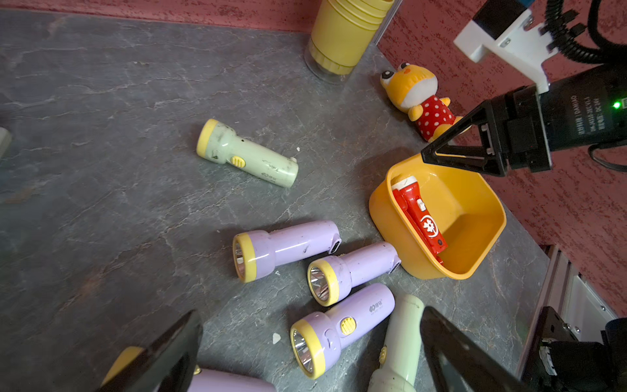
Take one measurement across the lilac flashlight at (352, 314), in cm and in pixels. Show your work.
True size ≈ 12.0 cm
Edge pixels: (296, 358), (387, 287)
Size in pixels = √((387 - 296)² + (358 - 287)²) = 115 px
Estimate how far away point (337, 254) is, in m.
0.29
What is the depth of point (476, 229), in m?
0.39
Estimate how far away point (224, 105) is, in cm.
33.2
